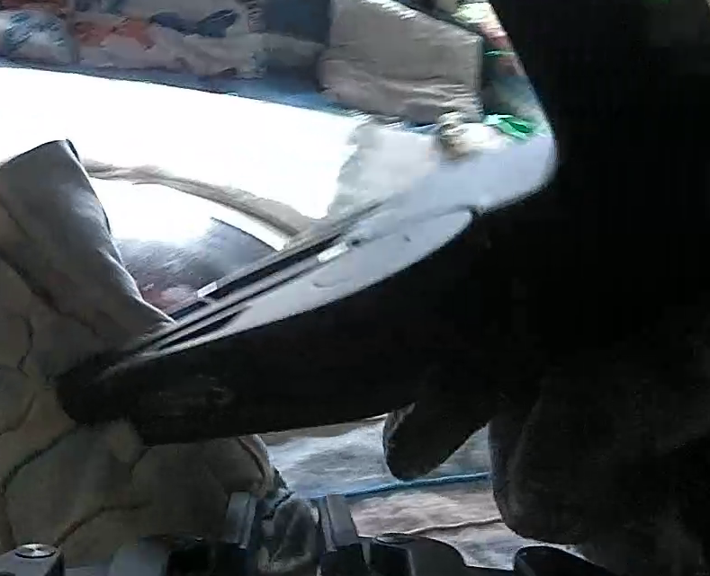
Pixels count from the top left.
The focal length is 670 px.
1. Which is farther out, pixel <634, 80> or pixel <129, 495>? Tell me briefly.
It would be pixel <129, 495>.
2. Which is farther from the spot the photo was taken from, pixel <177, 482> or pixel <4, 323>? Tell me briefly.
Pixel <4, 323>, it's more distant.
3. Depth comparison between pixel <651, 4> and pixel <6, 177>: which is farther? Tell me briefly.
That's pixel <6, 177>.
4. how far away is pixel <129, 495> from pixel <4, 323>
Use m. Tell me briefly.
About 0.07 m, straight-line.
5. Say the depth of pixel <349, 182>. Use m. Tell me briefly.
Its depth is about 0.56 m.
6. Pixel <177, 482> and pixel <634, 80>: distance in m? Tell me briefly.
Close to 0.13 m.
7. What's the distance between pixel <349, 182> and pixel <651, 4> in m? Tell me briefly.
They're about 0.47 m apart.
